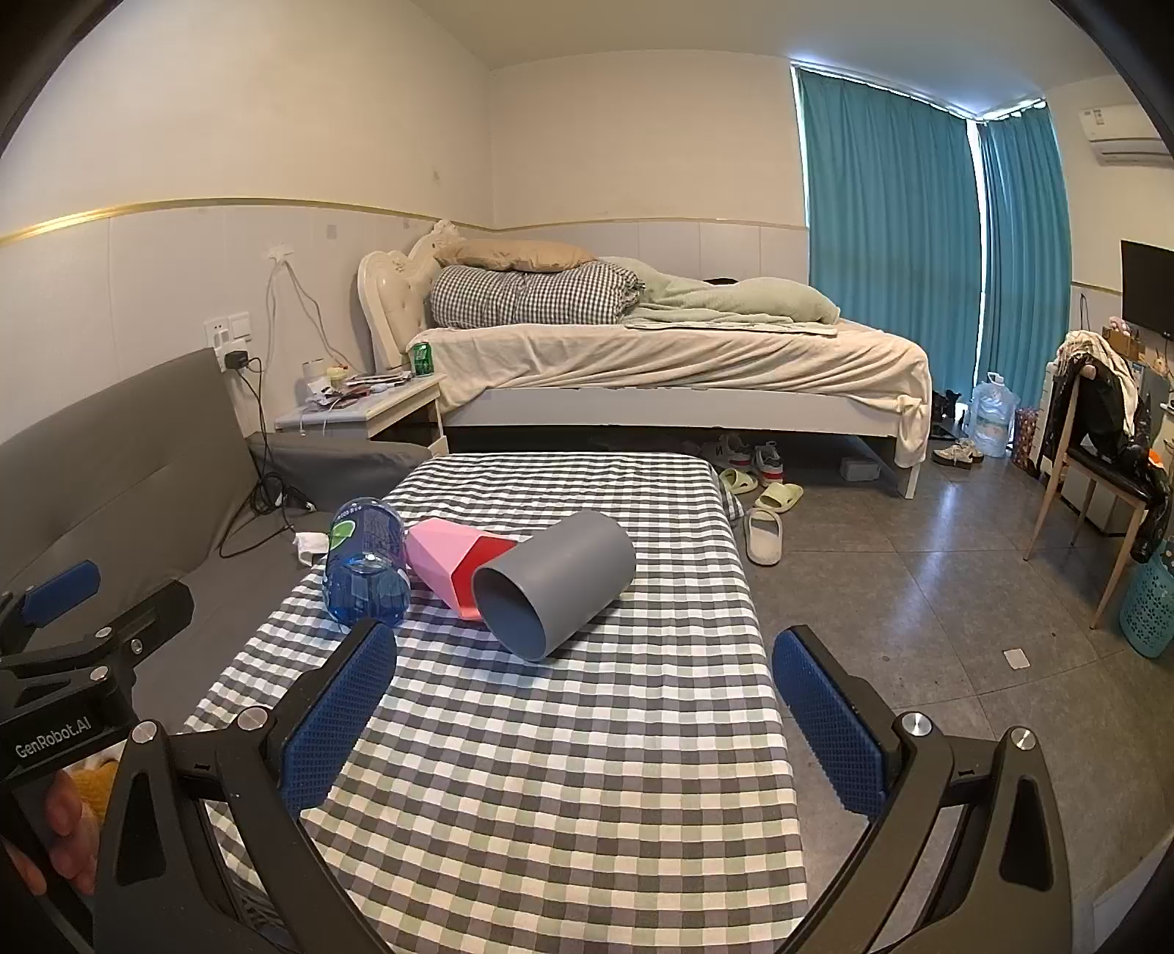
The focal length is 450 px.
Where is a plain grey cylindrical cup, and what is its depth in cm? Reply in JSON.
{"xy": [536, 594], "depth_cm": 25.5}
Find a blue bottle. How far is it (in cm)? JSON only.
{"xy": [365, 581], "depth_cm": 28.6}
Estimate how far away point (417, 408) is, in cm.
137.8
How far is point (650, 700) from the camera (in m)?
0.25
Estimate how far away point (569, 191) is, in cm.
247.8
